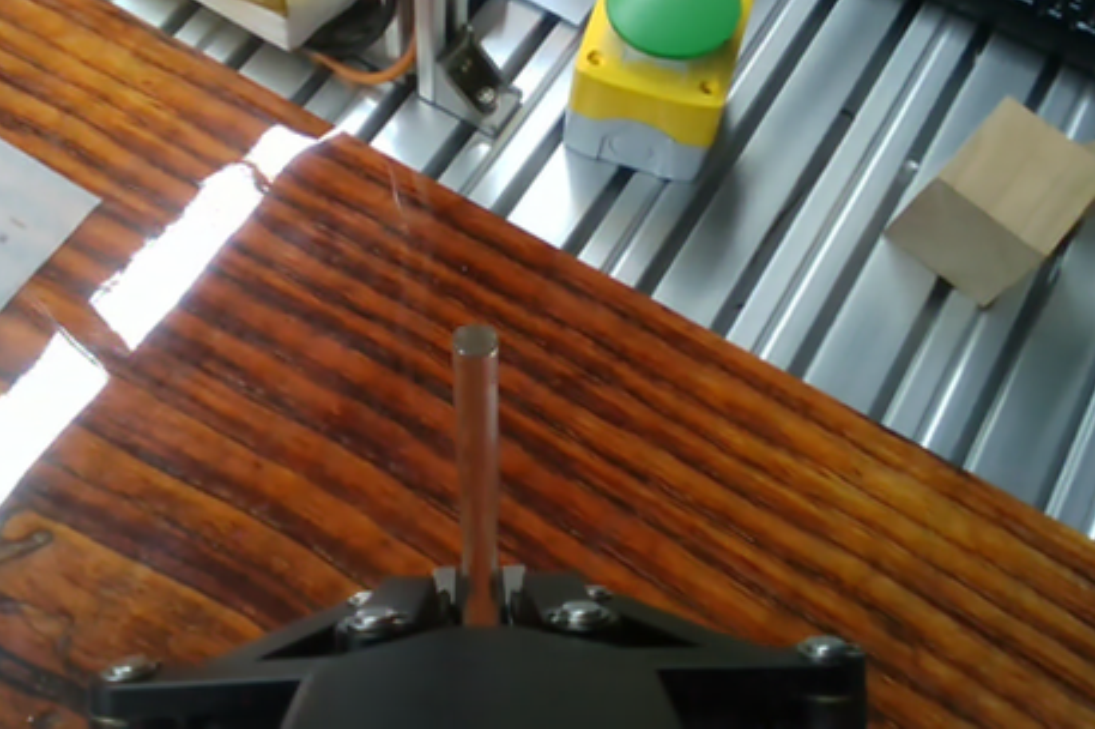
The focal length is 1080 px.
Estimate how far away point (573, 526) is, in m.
0.464
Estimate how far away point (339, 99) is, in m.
0.550
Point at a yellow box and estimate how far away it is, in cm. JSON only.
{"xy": [667, 44], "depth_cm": 47.1}
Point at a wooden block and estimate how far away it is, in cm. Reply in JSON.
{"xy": [1009, 200], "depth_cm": 47.8}
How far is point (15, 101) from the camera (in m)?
0.536
